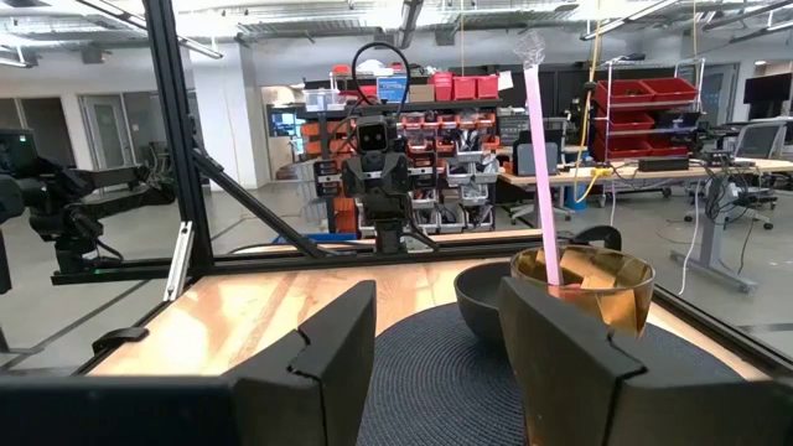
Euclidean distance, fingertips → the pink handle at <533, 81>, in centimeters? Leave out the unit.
15.1
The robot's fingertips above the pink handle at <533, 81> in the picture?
no
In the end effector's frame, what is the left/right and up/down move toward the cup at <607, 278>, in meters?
right by 0.143 and down by 0.084
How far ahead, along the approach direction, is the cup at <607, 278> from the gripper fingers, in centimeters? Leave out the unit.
16.4
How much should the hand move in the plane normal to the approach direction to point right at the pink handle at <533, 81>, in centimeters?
right by 6.1 and up by 5.2
